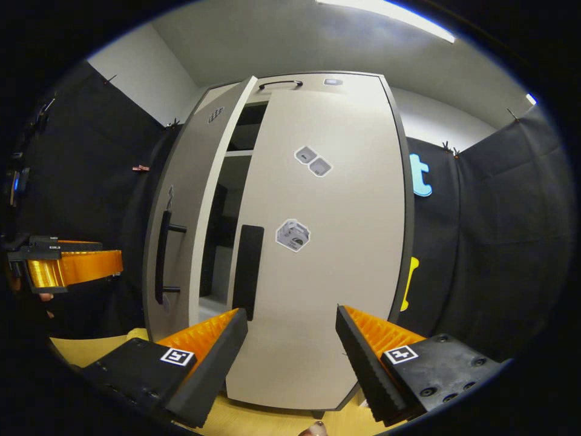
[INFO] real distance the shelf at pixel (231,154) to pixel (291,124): 14.8 cm.
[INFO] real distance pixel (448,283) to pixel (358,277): 83.4 cm.
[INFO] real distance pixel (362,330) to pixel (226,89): 65.2 cm.
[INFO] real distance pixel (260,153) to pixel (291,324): 33.8 cm.
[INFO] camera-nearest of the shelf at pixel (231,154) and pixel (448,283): The shelf at pixel (231,154).
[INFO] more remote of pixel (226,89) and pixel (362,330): Pixel (226,89).
